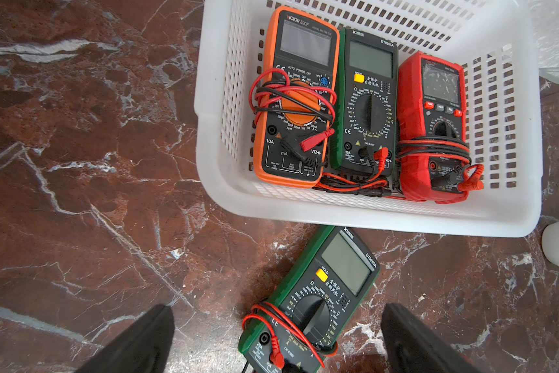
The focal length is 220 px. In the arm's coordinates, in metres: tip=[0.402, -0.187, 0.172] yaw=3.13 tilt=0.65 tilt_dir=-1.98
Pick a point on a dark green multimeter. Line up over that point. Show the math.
Dark green multimeter: at (320, 293)
Where the gripper would land: (237, 256)
Error right in the image: about 0.085 m
Error up in the image: about -0.034 m
Image right, in the arm's axes = (cos(yaw), sin(yaw)) = (cos(3.13), sin(3.13)) = (-1.000, 0.012)
Image up, in the arm's axes = (-sin(yaw), cos(yaw)) = (-0.012, -1.000)
Move = error right * image right + error up * image up = 0.085 * (-1.000, 0.012) + (-0.034) * (-0.012, -1.000) = (-0.085, 0.035) m
Target = tip + move = (0.402, -0.187) + (-0.085, 0.035) = (0.317, -0.152) m
Length of the move = sqrt((-0.085)^2 + 0.035^2) = 0.092 m
Lined up before moving (within 0.02 m)? 0.092 >= 0.02, so no
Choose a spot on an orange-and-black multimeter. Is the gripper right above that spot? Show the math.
Orange-and-black multimeter: at (301, 38)
Where the gripper would land: (237, 256)
Error right in the image: about 0.057 m
Error up in the image: about 0.219 m
Image right, in the arm's axes = (cos(yaw), sin(yaw)) = (cos(3.13), sin(3.13)) = (-1.000, 0.012)
Image up, in the arm's axes = (-sin(yaw), cos(yaw)) = (-0.012, -1.000)
Move = error right * image right + error up * image up = 0.057 * (-1.000, 0.012) + 0.219 * (-0.012, -1.000) = (-0.060, -0.218) m
Target = tip + move = (0.402, -0.187) + (-0.060, -0.218) = (0.342, -0.405) m
Length of the move = sqrt((-0.060)^2 + (-0.218)^2) = 0.226 m
Lined up (within 0.02 m)? 0.226 >= 0.02, so no
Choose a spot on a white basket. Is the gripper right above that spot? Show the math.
White basket: at (476, 32)
Where the gripper would land: (237, 256)
Error right in the image: about 0.289 m
Error up in the image: about 0.262 m
Image right, in the arm's axes = (cos(yaw), sin(yaw)) = (cos(3.13), sin(3.13)) = (-1.000, 0.012)
Image up, in the arm's axes = (-sin(yaw), cos(yaw)) = (-0.012, -1.000)
Move = error right * image right + error up * image up = 0.289 * (-1.000, 0.012) + 0.262 * (-0.012, -1.000) = (-0.292, -0.259) m
Target = tip + move = (0.402, -0.187) + (-0.292, -0.259) = (0.110, -0.446) m
Length of the move = sqrt((-0.292)^2 + (-0.259)^2) = 0.390 m
Lined up (within 0.02 m)? 0.390 >= 0.02, so no
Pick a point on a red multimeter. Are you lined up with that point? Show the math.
Red multimeter: at (435, 157)
Where the gripper would land: (237, 256)
Error right in the image: about 0.221 m
Error up in the image: about 0.107 m
Image right, in the arm's axes = (cos(yaw), sin(yaw)) = (cos(3.13), sin(3.13)) = (-1.000, 0.012)
Image up, in the arm's axes = (-sin(yaw), cos(yaw)) = (-0.012, -1.000)
Move = error right * image right + error up * image up = 0.221 * (-1.000, 0.012) + 0.107 * (-0.012, -1.000) = (-0.222, -0.104) m
Target = tip + move = (0.402, -0.187) + (-0.222, -0.104) = (0.180, -0.291) m
Length of the move = sqrt((-0.222)^2 + (-0.104)^2) = 0.245 m
Lined up (within 0.02 m)? 0.245 >= 0.02, so no
